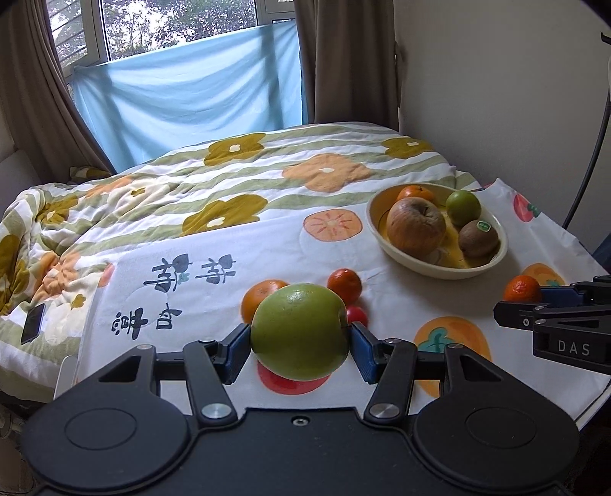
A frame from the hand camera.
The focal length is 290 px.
Input: In three-dimensional space, how far apart are pixel (333, 120) and pixel (485, 226)? I need it in m.
Output: The distance from pixel (333, 120) to pixel (485, 226) is 1.334m.
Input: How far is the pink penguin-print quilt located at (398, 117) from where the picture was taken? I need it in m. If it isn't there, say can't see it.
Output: can't see it
Input: How far are pixel (455, 89) and pixel (233, 357) from each other? I need it in m.
Output: The distance from pixel (455, 89) to pixel (233, 357) is 1.285m.
Input: Is a green apple in the frame?
Output: yes
